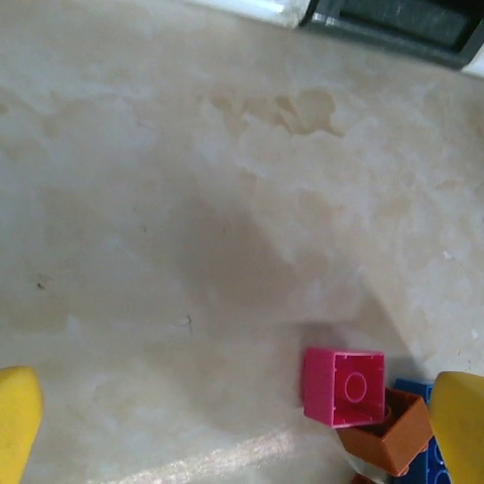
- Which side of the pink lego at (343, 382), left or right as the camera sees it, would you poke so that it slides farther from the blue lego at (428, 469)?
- right
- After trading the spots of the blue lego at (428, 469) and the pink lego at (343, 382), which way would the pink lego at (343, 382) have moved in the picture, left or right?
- right
